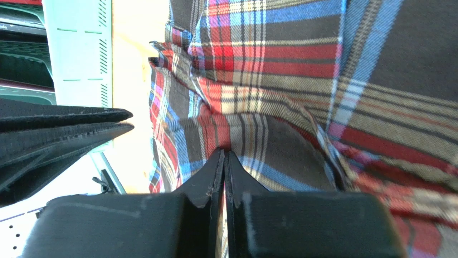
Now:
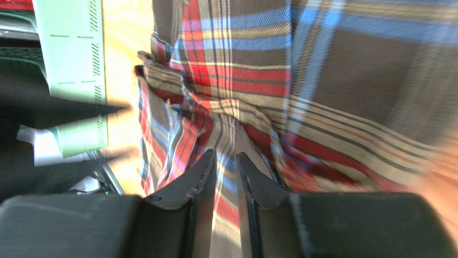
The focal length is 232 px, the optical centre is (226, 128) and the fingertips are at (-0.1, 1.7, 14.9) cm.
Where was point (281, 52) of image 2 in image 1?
[332, 20]
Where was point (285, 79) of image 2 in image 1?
[336, 55]
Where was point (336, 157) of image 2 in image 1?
[403, 153]
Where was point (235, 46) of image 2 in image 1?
[272, 18]
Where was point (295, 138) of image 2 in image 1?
[344, 130]
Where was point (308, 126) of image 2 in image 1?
[363, 114]
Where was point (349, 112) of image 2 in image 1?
[424, 94]
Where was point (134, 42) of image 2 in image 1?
[145, 35]
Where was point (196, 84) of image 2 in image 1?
[216, 70]
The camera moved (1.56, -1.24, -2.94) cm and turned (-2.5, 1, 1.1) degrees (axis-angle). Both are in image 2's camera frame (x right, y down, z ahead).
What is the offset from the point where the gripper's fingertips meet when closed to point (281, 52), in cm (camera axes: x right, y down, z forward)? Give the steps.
In image 1: (332, 20)
Lens distortion: small
Corrected for the turn = (332, 20) rotated by (2.5, -1, -1.1) degrees = (327, 6)
Parallax in x = 327 - 281 = 46 px
Pixels from centre = 327 - 226 = 101 px
Depth = (focal length * move right - pixels from centre * move ahead) / parallax = (232 * 1.56 - 101 * (-2.94)) / 46 = (361.92 - (-296.94)) / 46 = 658.86 / 46 = 14.3 cm
Right of the camera = (x - centre x) * depth / focal length = (281 - 226) * 14.3 / 232 = 3.4 cm
Down from the camera = (y - centre y) * depth / focal length = (52 - 128) * 14.3 / 232 = -4.7 cm
From the fingertips = (right, down, depth) - fingertips = (3.4, -4.7, 14.3) - (-0.1, 1.7, 14.9) = (3.5, -6.4, -0.6) cm
Is that point where the fingertips would close? no
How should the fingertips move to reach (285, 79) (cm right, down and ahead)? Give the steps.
In image 1: (336, 55)
Lens distortion: small
Corrected for the turn = (336, 55) rotated by (2.5, -1, -1.1) degrees = (331, 42)
Parallax in x = 331 - 285 = 46 px
Pixels from centre = 331 - 226 = 105 px
Depth = (focal length * move right - pixels from centre * move ahead) / parallax = (232 * 1.56 - 105 * (-2.94)) / 46 = (361.92 - (-308.7)) / 46 = 670.62 / 46 = 14.6 cm
Right of the camera = (x - centre x) * depth / focal length = (285 - 226) * 14.6 / 232 = 3.7 cm
Down from the camera = (y - centre y) * depth / focal length = (79 - 128) * 14.6 / 232 = -3.1 cm
From the fingertips = (right, down, depth) - fingertips = (3.7, -3.1, 14.6) - (-0.1, 1.7, 14.9) = (3.8, -4.8, -0.3) cm
Is that point where the fingertips would close? no
